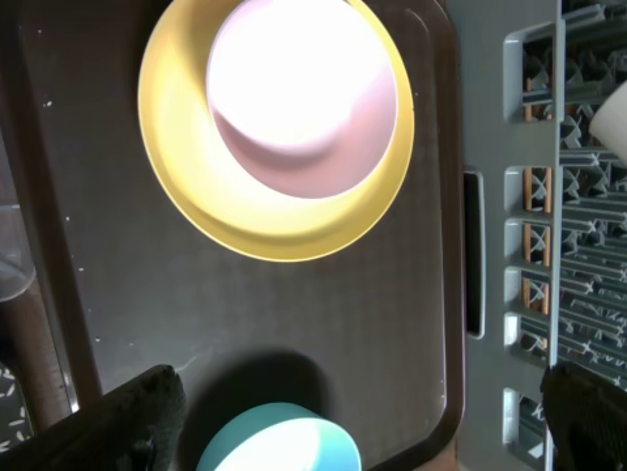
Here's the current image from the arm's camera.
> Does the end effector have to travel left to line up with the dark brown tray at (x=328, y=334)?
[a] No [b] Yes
b
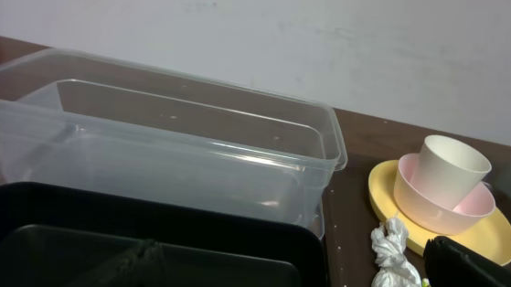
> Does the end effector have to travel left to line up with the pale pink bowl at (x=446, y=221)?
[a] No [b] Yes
a
